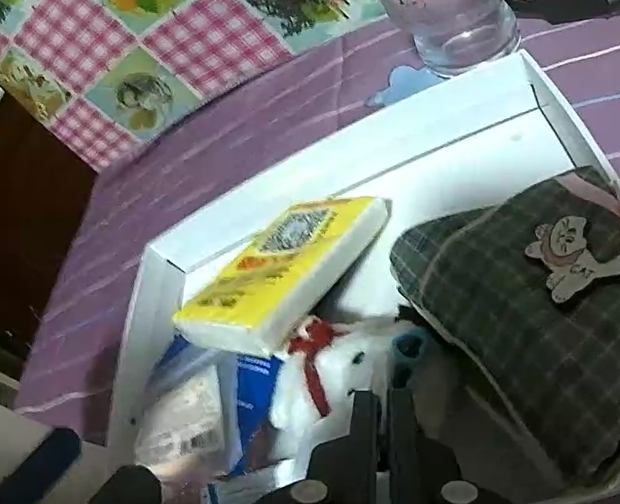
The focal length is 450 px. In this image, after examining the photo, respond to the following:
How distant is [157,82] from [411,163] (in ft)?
1.210

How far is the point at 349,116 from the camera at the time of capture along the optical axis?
0.319 m

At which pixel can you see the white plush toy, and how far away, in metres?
(336, 376), 0.153 metres

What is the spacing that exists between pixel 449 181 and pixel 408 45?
17.0 cm

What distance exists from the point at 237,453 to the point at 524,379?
0.118 m

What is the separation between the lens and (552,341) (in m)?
0.093

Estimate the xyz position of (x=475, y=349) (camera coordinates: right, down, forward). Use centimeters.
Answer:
(4.4, 2.6, 11.3)

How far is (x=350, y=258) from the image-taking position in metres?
0.202

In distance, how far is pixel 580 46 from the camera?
8.58 inches

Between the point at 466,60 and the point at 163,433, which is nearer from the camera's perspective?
the point at 163,433

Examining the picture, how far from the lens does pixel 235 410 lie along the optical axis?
7.10 inches

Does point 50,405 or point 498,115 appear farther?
point 50,405

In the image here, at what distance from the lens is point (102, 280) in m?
0.446

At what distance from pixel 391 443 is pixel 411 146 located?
17.8cm

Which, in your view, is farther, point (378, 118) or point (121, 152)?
point (121, 152)

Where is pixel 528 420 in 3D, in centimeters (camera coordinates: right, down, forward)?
(5.0, 3.9, 9.0)

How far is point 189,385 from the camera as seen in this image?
20.3 cm

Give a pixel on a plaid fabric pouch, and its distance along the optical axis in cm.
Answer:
[530,313], 10.3 cm

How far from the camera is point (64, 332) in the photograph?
1.485 ft
